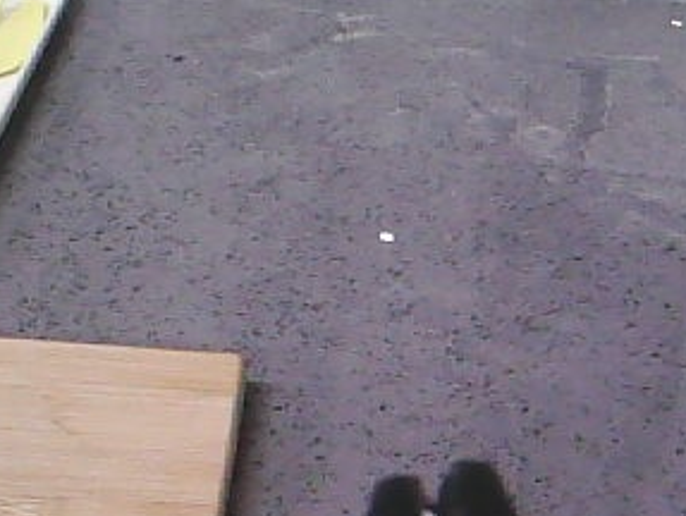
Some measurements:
At what distance from the camera does the surface at [201, 175] appear?
1. 34.0 in 2. 105.6 in 3. 59.9 in 4. 19.3 in
4. 19.3 in
Depth reading at the surface at [340, 134]?
1. 20.6 in 2. 50.2 in 3. 78.4 in 4. 32.2 in
1. 20.6 in
How far does the camera sit from the surface at [620, 321]?
1. 2.2 in 2. 4.4 in 3. 8.6 in 4. 17.1 in
4. 17.1 in
Depth of the surface at [378, 68] from the viewer?
1. 22.7 in 2. 11.1 in 3. 46.3 in
1. 22.7 in
Q: distance between the surface at [620, 321] and the surface at [302, 443]?
1. 5.3 in 2. 1.8 in 3. 3.1 in
1. 5.3 in
What's the z-distance of the surface at [591, 58] from the camera?
1. 23.6 in 2. 5.4 in 3. 14.4 in 4. 8.8 in
1. 23.6 in
